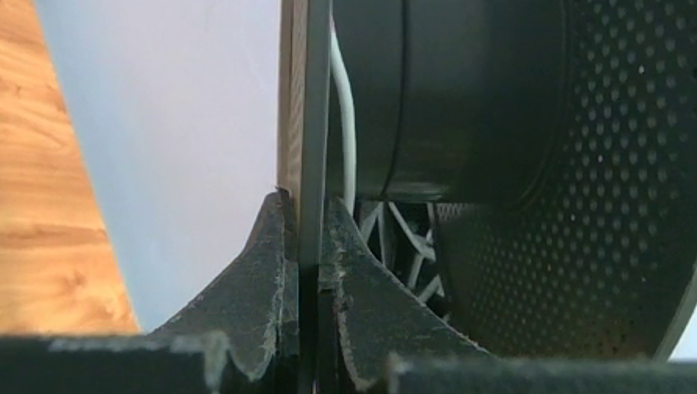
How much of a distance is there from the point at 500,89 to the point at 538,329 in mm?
57

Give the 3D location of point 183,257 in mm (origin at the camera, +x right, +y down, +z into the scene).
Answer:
(-219, 79, 898)

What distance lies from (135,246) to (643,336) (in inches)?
33.47

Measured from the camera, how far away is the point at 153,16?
0.914 metres

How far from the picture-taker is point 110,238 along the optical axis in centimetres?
82.5

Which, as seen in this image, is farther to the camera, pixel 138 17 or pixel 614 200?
pixel 138 17

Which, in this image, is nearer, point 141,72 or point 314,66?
point 314,66

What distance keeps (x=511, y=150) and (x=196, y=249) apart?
2.543 feet

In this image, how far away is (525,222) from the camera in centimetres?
17.3

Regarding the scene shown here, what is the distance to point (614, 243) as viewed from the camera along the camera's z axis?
0.439 feet

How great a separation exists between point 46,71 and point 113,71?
113 millimetres

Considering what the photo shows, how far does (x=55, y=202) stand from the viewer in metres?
0.729

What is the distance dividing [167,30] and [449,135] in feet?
2.712

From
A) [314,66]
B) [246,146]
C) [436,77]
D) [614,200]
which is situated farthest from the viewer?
[246,146]

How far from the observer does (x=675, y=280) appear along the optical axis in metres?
0.119

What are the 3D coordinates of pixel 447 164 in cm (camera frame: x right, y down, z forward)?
(2.4, -0.8, 16.8)

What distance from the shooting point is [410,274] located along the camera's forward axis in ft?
0.994

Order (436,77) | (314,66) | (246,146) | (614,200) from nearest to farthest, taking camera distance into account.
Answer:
(314,66), (614,200), (436,77), (246,146)

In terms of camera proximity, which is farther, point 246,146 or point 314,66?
point 246,146

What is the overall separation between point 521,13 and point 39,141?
0.700 meters

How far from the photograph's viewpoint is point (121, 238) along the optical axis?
907 mm

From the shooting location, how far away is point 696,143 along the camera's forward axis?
0.111 metres

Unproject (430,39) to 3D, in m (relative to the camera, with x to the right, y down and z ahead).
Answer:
(0.019, -0.036, 0.154)
